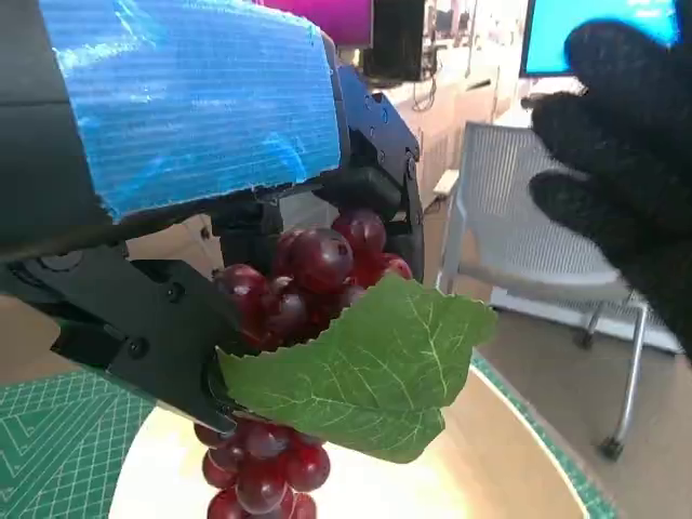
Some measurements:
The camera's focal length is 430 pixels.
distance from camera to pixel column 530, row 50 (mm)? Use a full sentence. The distance between the lens and pixel column 530, row 50 is 1120 mm.
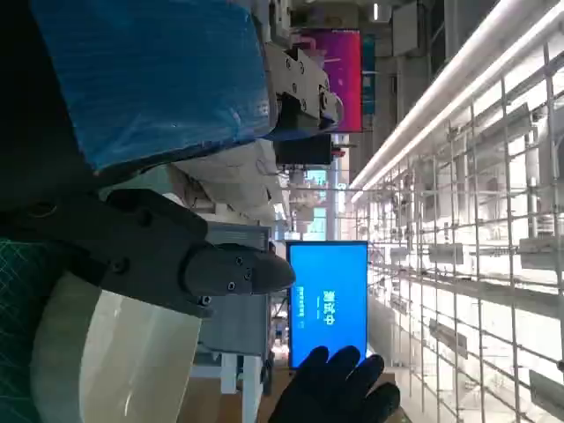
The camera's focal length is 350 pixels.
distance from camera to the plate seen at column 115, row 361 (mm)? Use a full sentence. The distance between the lens and the plate seen at column 115, row 361 is 332 mm.
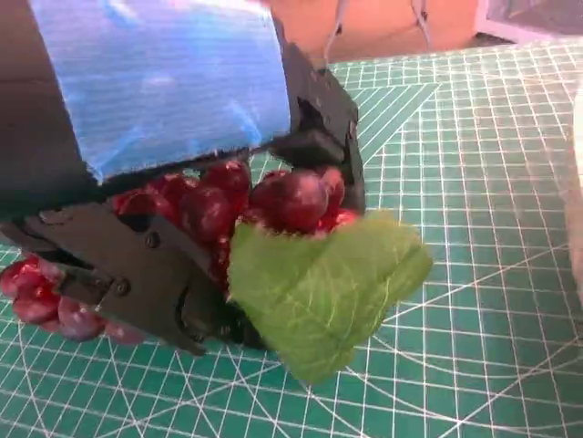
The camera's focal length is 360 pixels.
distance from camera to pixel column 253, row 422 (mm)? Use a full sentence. The distance between the lens and pixel column 253, row 422 is 120 mm.
